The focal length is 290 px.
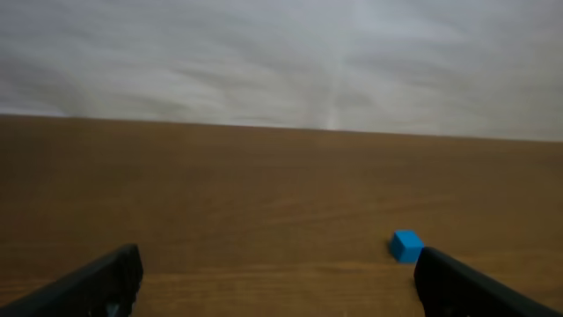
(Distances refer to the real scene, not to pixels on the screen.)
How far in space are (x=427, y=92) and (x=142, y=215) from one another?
65.2cm

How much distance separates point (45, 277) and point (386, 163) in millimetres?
541

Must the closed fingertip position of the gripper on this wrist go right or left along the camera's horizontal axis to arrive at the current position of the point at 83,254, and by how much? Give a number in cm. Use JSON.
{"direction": "left", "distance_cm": 20.3}

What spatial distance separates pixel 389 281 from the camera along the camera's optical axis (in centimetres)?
31.8

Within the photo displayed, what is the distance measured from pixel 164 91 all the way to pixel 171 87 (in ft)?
0.049

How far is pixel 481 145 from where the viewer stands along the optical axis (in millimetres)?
718

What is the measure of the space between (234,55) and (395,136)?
42.7 centimetres

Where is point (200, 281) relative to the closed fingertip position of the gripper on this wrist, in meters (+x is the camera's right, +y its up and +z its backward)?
(-0.076, -0.088, -0.192)

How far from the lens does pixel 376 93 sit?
652 mm

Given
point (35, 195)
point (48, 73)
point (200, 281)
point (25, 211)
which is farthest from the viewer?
point (48, 73)

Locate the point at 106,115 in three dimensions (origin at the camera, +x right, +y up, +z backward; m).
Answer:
(-0.345, 0.089, -0.582)

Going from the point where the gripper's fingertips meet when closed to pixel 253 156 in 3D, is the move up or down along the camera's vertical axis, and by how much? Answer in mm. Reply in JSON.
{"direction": "up", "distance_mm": 41}

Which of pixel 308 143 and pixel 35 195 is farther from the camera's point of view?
pixel 308 143

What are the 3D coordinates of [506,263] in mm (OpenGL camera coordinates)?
(298, -134, -363)

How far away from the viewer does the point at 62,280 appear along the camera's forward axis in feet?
0.236

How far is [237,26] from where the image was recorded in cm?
53.8

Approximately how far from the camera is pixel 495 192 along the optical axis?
1.706 feet

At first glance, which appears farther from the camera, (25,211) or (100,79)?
(100,79)

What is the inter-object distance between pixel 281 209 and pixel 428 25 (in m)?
0.503

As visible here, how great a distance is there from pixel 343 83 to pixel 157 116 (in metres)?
0.407

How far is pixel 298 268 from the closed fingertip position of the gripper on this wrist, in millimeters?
240

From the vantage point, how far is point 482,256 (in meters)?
0.369

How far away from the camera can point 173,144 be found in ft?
1.723

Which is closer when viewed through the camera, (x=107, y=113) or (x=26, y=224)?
(x=26, y=224)

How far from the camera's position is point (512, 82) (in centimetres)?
68.7

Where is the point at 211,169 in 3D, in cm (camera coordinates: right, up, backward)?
(-10.5, -1.7, -47.2)

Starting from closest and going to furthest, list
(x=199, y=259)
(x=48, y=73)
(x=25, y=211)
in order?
(x=199, y=259) → (x=25, y=211) → (x=48, y=73)
